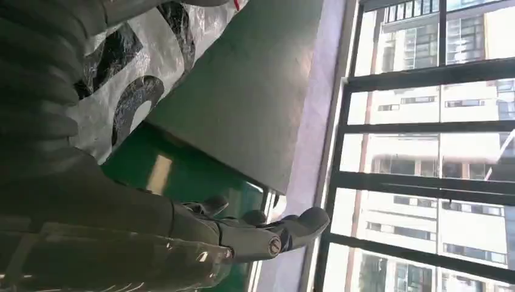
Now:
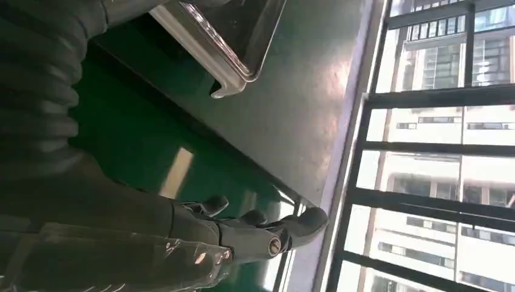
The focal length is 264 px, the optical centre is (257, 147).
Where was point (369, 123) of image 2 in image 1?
[349, 107]
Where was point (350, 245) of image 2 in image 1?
[336, 227]
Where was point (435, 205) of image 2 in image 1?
[418, 184]
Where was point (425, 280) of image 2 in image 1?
[410, 255]
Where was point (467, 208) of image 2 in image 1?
[447, 184]
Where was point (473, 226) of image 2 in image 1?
[453, 201]
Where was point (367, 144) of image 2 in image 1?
[349, 128]
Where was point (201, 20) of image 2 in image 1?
hidden
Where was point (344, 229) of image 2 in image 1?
[330, 213]
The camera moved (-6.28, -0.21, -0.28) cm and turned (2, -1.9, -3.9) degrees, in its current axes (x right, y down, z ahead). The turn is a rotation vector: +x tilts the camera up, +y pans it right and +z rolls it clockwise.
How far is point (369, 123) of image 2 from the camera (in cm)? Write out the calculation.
In image 1: (349, 107)
Lens distortion: small
Without the rotation = (349, 107) rotated by (-2, 1.9, 3.9) degrees = (361, 123)
Shift in x = 361 - 369 = -8 px, too small to triangulate
Estimated depth ≈ 278.9 cm
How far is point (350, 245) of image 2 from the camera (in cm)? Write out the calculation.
In image 1: (336, 227)
Lens distortion: small
Without the rotation = (336, 227) rotated by (-2, 1.9, 3.9) degrees = (341, 244)
Shift in x = 341 - 350 = -9 px, too small to triangulate
Estimated depth ≈ 235.2 cm
